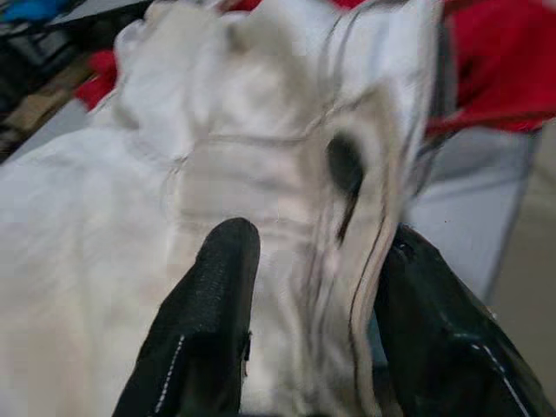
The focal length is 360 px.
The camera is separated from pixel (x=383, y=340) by 0.074 metres.
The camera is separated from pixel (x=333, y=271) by 0.087 metres.
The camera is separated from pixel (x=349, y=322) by 0.080 metres.
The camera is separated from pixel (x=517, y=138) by 0.230 metres.
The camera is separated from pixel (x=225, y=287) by 0.067 metres.
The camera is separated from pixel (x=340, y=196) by 0.090 metres.
